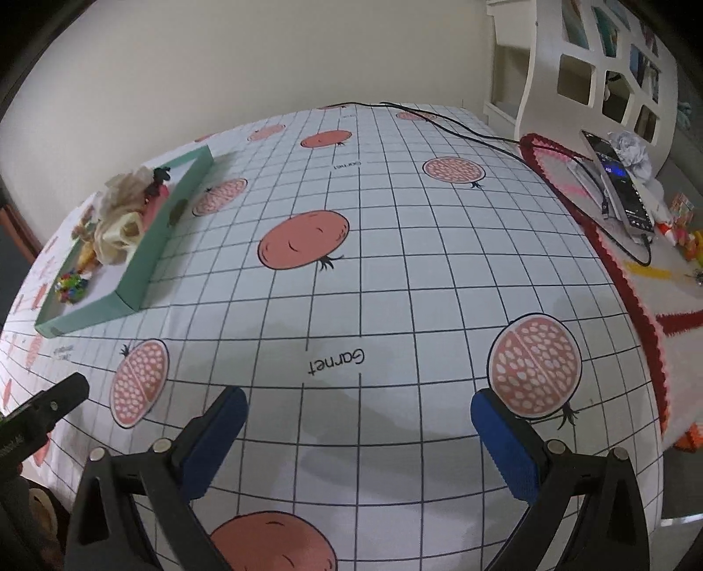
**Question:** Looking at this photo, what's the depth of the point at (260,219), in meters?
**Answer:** 0.225 meters

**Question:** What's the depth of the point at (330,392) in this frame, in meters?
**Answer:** 0.132 meters

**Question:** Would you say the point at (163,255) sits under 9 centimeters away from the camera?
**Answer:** No

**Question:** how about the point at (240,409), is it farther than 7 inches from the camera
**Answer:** No

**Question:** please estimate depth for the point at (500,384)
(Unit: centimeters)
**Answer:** 12.4 centimeters

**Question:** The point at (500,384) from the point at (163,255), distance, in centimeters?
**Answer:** 29.5 centimeters

